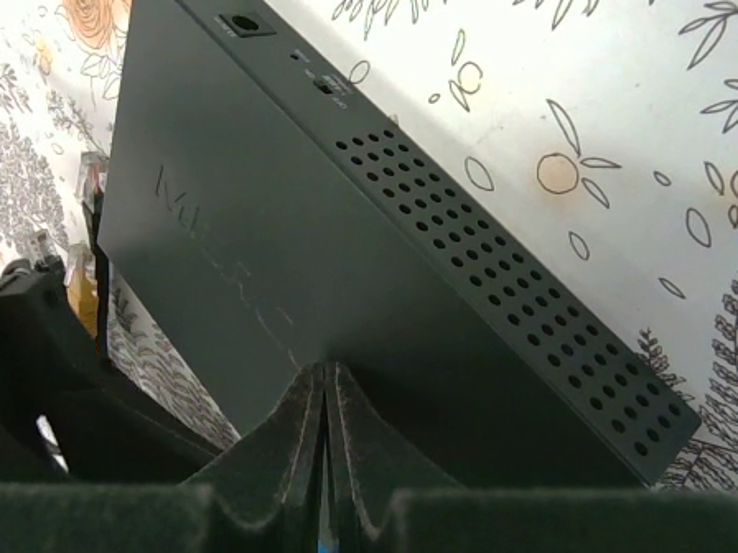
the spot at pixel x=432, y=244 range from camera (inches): 5
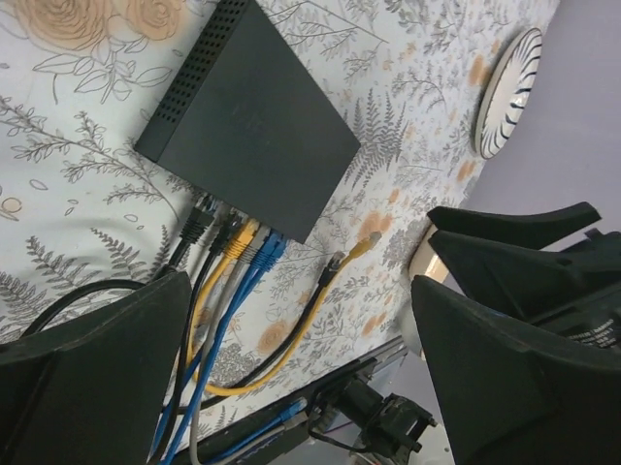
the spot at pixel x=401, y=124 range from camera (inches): 16
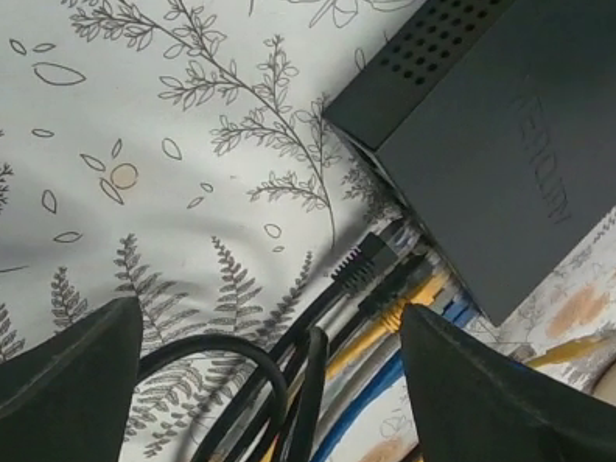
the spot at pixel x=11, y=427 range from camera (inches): 3
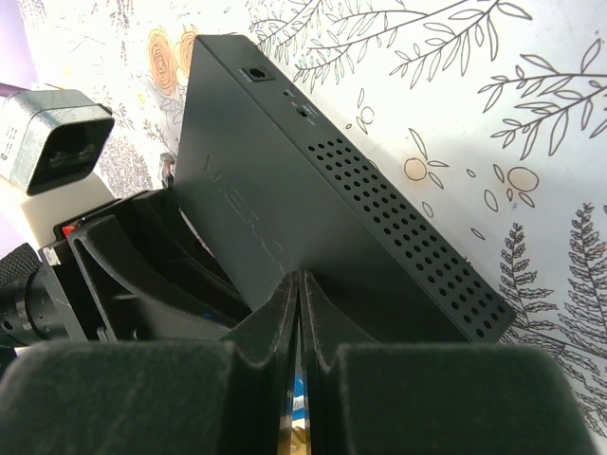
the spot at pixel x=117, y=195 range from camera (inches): 16
